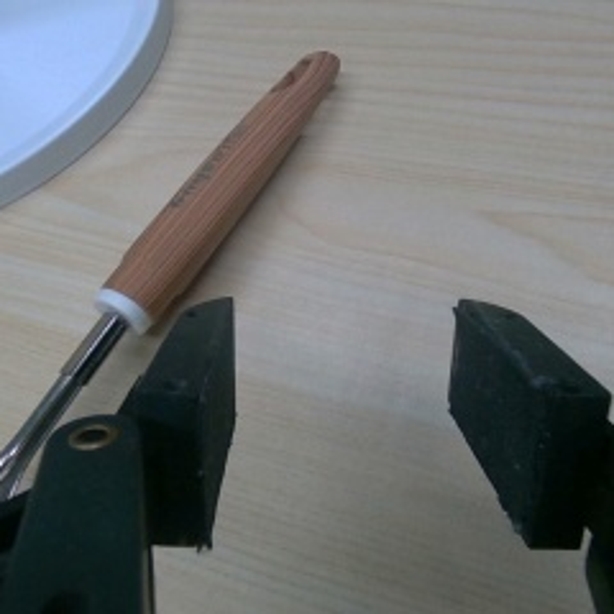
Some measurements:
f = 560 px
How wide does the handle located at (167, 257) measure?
1.9 cm
